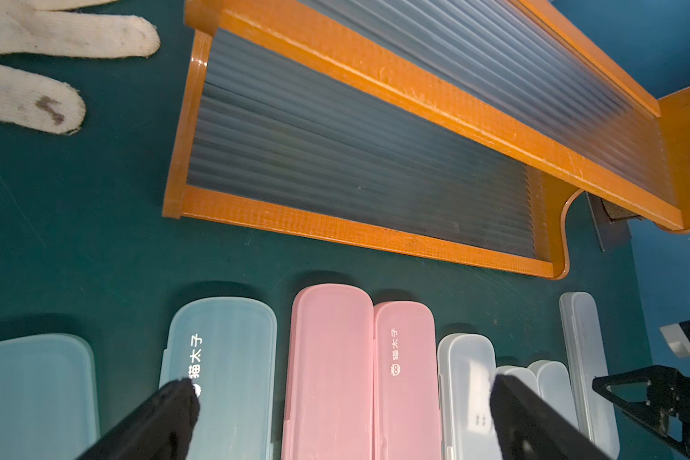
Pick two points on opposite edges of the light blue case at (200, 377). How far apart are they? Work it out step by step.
True size ≈ 7.4 cm
Endpoints: (160, 376), (273, 381)
Size in pixels = √((273 - 160)² + (381 - 376)²) = 113 px
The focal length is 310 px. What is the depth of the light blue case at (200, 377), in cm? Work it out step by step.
Distance from the camera = focal length × true size / size in pixels = 310 × 7.4 / 113 = 20.3 cm
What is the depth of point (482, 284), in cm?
38.0
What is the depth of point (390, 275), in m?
0.315
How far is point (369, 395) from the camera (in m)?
0.264
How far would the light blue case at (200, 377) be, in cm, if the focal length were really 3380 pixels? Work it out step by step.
Distance from the camera = focal length × true size / size in pixels = 3380 × 7.4 / 113 = 221.3 cm
